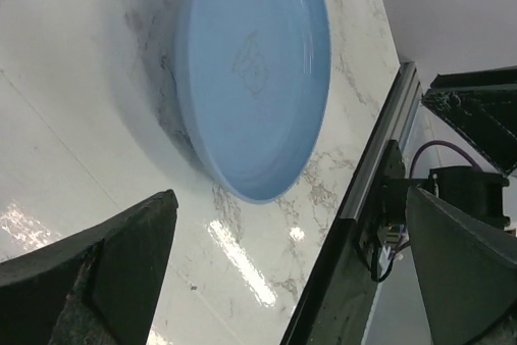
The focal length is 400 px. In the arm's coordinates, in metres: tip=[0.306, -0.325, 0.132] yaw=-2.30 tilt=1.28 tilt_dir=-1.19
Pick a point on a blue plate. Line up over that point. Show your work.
Blue plate: pixel (252, 42)
Where the gripper would land: (106, 203)
Offset right in the picture: about 0.103 m
Offset up in the picture: about 0.126 m
Picture right, in the arm's axes = (cos(yaw), sin(yaw)) = (cos(-2.30), sin(-2.30)) = (-0.666, -0.746)
Picture up, in the arm's axes = (-sin(yaw), cos(yaw)) = (0.746, -0.666)
Move = offset right * picture right + offset up * picture up = 0.103 * (-0.666, -0.746) + 0.126 * (0.746, -0.666) = (0.025, -0.161) m
Goal = tip + move = (0.306, -0.325) + (0.025, -0.161) = (0.331, -0.486) m
Length of the move = sqrt(0.025^2 + (-0.161)^2) = 0.163 m
Lined up before the move (within 0.02 m)? 0.163 >= 0.02, so no
